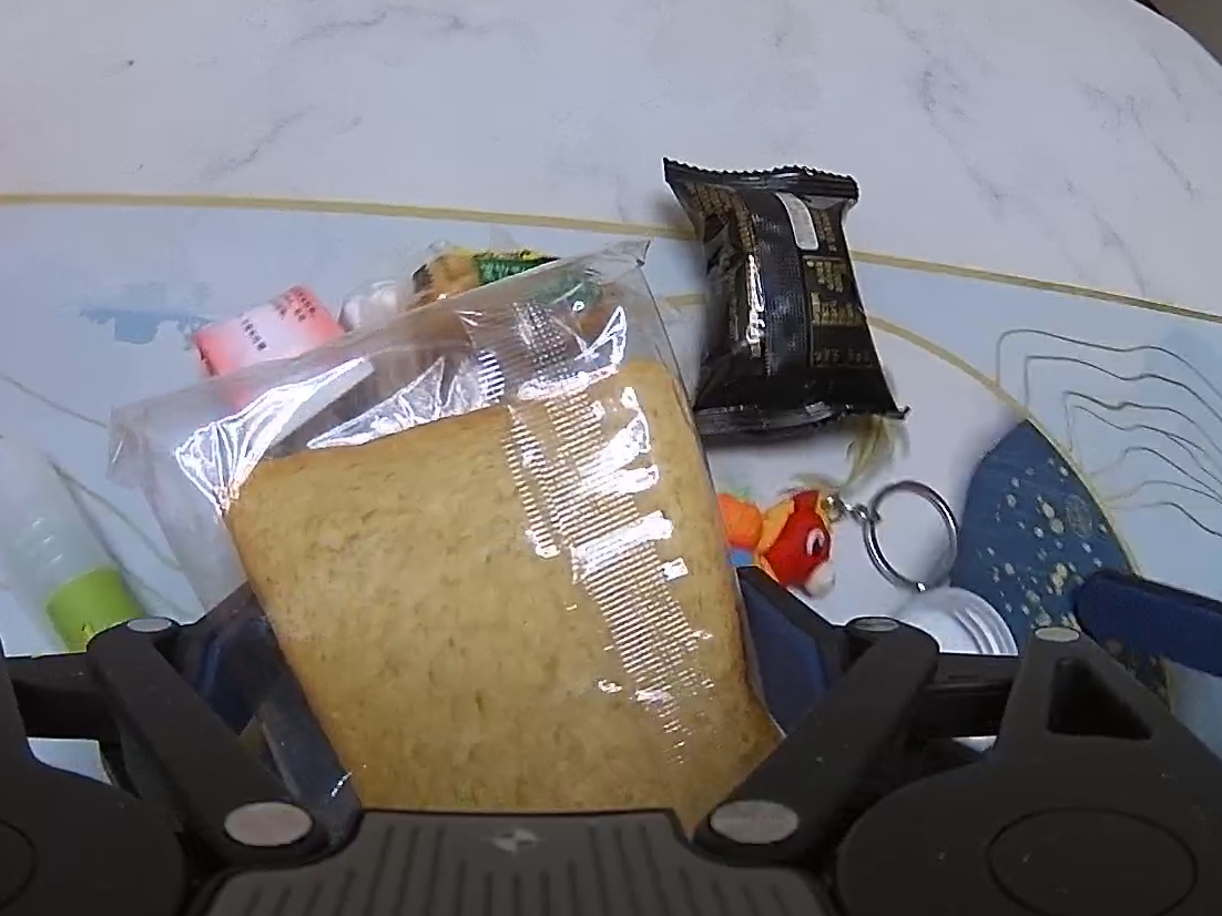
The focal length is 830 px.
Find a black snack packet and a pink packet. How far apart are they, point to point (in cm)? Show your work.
Black snack packet: at (783, 297), depth ≈ 19.5 cm
Pink packet: at (265, 331), depth ≈ 17.7 cm
Gap across the image ≈ 12.1 cm
Depth gap = 19.5 − 17.7 = 1.8 cm
Straight-line distance = √(gap across the image² + depth gap²) = √(12.1² + 1.8²) = 12.2 cm
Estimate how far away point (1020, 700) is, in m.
0.074
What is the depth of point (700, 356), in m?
0.209
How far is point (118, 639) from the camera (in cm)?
9.3
